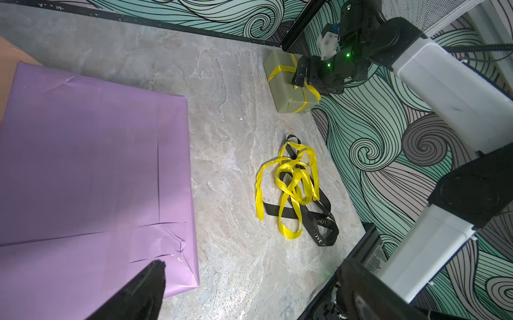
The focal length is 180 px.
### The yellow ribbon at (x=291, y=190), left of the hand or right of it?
right

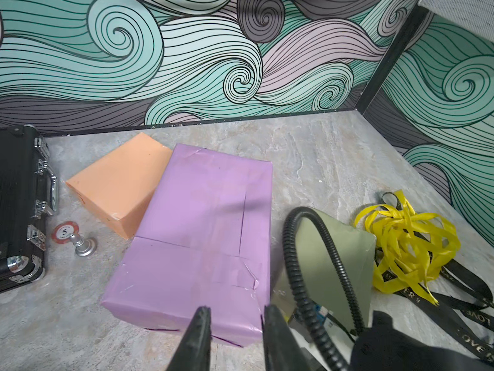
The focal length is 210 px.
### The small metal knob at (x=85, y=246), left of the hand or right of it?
left

